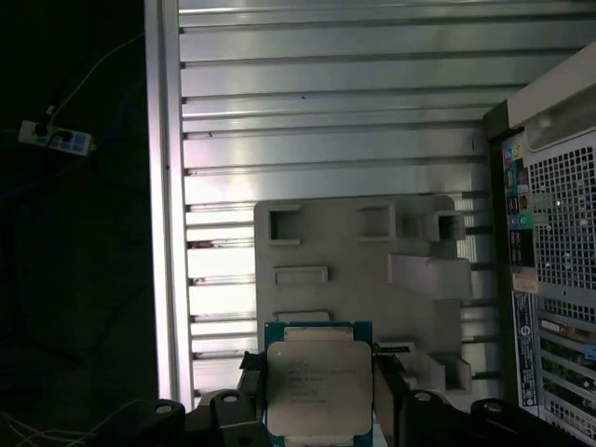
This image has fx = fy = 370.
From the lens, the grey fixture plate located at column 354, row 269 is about 39.4 centimetres away.
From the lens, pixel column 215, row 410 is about 10.3 centimetres away.
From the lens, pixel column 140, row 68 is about 123.0 centimetres away.
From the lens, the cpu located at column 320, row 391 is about 14.3 centimetres away.
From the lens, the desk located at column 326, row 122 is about 40.6 centimetres away.
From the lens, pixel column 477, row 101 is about 41.0 centimetres away.
